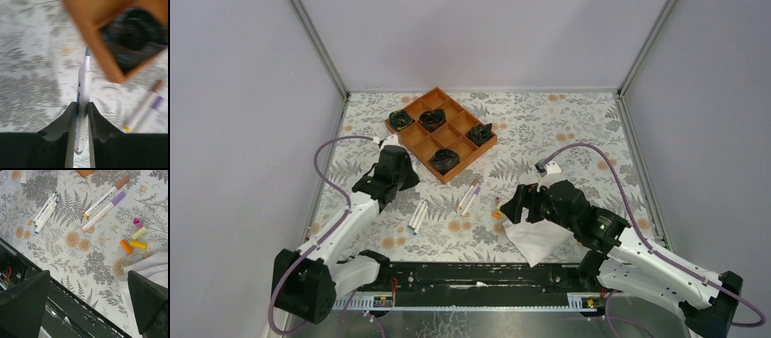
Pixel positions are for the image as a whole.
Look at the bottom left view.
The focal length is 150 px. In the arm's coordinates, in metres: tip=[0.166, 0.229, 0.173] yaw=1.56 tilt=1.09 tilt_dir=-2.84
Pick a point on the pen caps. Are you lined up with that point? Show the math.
Pen caps: at (138, 244)
Going straight down, the gripper lands at: (133, 273)
Error right in the picture ≈ 0.013 m
Error up in the picture ≈ 0.055 m
Picture right, in the arm's axes = (cos(yaw), sin(yaw)) = (cos(1.56), sin(1.56)) = (0.011, 1.000)
Picture up, in the arm's axes = (-sin(yaw), cos(yaw)) = (-1.000, 0.011)
Move = error right * picture right + error up * picture up = 0.013 * (0.011, 1.000) + 0.055 * (-1.000, 0.011) = (-0.055, 0.014) m
Goal = tip + move = (0.166, 0.229) + (-0.055, 0.014) = (0.111, 0.243) m
Length of the move = sqrt((-0.055)^2 + 0.014^2) = 0.057 m
Lined up (within 0.02 m)? 0.057 >= 0.02, so no
